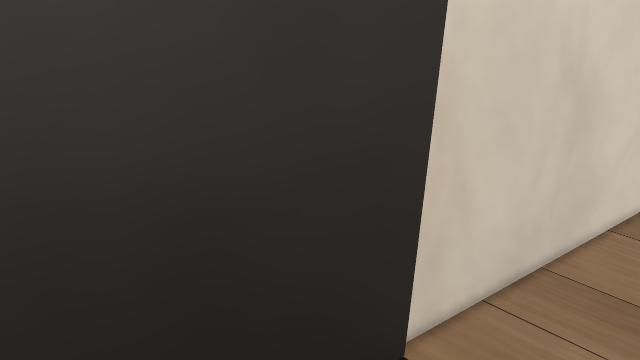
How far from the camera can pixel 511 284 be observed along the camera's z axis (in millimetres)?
1712

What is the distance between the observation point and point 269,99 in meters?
0.352

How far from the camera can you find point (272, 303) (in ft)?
1.319

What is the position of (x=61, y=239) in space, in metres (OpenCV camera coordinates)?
(-0.123, 0.028, 0.289)

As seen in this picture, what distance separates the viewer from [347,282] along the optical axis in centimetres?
45.2

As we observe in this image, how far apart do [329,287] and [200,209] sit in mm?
137

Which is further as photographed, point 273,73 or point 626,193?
point 626,193

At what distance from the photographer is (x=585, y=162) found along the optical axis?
184.1 cm

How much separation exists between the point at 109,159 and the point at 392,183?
0.739 feet

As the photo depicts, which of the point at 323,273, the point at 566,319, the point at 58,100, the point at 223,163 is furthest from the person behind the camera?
the point at 566,319

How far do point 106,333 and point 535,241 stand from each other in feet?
5.279

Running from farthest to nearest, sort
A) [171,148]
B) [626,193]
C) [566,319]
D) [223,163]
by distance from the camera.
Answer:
1. [626,193]
2. [566,319]
3. [223,163]
4. [171,148]

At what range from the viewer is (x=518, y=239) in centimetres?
166.8

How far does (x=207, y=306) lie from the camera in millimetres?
364

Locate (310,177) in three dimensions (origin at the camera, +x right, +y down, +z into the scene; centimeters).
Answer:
(-0.6, -0.2, 39.4)

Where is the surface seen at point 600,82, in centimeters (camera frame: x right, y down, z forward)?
(80.9, -28.1, 175.4)

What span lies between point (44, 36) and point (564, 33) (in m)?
1.490

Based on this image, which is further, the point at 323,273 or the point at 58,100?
the point at 323,273

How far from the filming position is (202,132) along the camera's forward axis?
32.7 cm

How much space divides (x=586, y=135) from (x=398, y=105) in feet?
5.053

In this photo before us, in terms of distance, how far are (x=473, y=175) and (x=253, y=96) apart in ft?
3.726

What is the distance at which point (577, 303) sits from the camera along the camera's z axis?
1.631 meters

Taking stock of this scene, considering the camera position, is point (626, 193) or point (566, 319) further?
point (626, 193)
